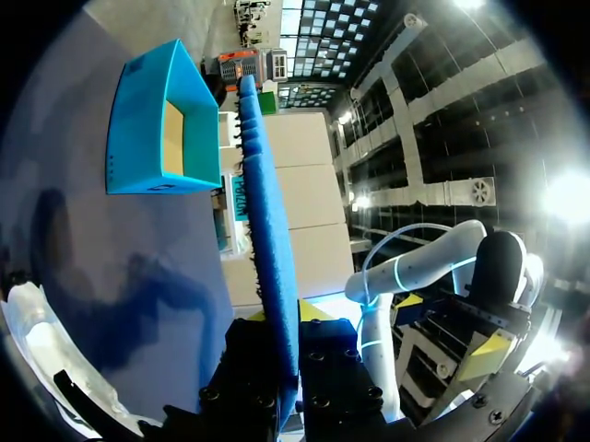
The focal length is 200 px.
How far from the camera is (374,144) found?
532.9 cm

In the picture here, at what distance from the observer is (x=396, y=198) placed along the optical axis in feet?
16.206

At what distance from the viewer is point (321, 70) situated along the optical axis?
17.972ft

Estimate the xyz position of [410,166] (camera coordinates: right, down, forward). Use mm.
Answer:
(3021, -1532, 4197)

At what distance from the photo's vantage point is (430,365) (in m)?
3.443

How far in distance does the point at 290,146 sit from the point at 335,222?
111.5 centimetres

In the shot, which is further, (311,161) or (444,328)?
(444,328)

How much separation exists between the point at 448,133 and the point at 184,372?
16.933 feet

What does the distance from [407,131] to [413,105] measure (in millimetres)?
743

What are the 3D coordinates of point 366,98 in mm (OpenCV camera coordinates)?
(2421, -4226, 5111)

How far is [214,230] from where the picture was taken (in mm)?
893

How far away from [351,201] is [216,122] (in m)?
6.924

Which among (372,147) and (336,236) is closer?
(336,236)

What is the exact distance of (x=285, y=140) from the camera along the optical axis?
93.32 inches

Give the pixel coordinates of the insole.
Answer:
(268, 259)

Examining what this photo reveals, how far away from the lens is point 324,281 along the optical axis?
2.166 meters

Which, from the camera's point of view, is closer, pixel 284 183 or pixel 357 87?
pixel 284 183

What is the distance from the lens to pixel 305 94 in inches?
253.23
